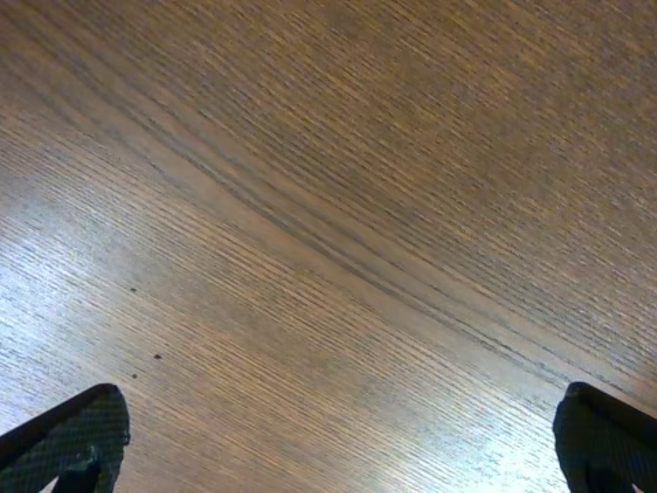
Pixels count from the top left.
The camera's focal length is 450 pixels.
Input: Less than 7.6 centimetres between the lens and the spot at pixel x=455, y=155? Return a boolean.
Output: False
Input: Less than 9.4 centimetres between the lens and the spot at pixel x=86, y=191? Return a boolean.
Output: False
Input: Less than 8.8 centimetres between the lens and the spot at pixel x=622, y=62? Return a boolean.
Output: False
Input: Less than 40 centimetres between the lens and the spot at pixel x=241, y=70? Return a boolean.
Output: True
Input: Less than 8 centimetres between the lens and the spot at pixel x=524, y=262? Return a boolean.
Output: False
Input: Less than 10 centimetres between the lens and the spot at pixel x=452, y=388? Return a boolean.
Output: False
